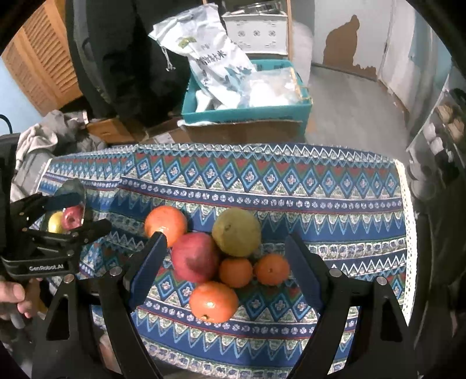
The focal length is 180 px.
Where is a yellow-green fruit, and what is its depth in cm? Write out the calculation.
Position in the image: (236, 229)
Edges: (221, 213), (253, 251)
Span in pixels = √((253 - 221)² + (251 - 213)²) = 50 px
Actual span ≈ 6.3 cm
Distance from the camera = focal length · actual span / span in pixels = 180 · 6.3 / 50 = 22.7 cm
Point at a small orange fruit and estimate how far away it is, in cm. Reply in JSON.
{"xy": [235, 271], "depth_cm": 21.7}
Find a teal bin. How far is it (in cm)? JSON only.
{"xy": [298, 112], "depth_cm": 41.3}
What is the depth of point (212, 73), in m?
0.430
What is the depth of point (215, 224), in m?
0.224
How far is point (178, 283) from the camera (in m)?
0.253
